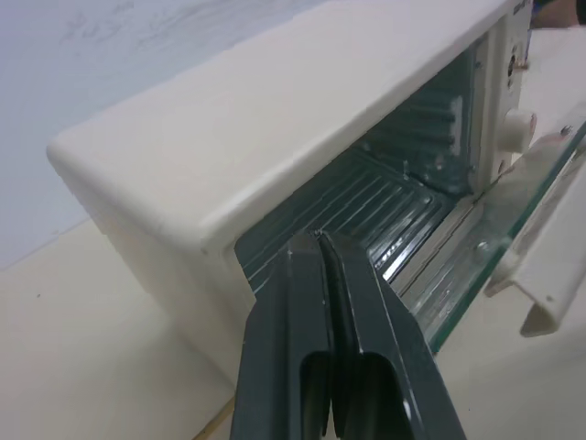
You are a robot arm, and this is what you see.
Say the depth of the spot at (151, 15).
466 millimetres.
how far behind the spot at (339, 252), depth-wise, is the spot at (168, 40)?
411 millimetres.
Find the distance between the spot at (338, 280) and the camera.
71 millimetres.
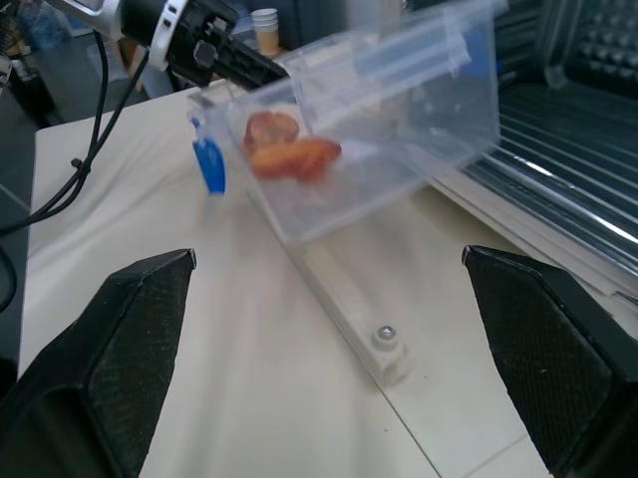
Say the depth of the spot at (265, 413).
224 millimetres.
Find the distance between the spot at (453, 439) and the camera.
202 millimetres.
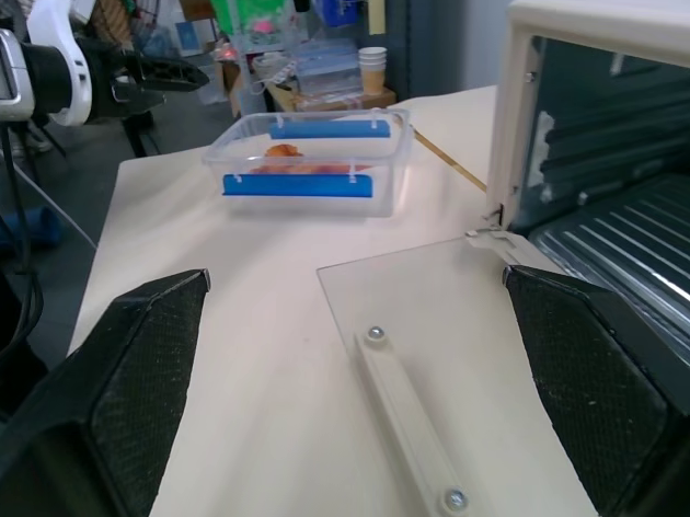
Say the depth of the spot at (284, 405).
263 millimetres.
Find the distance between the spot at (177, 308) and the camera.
84 millimetres.
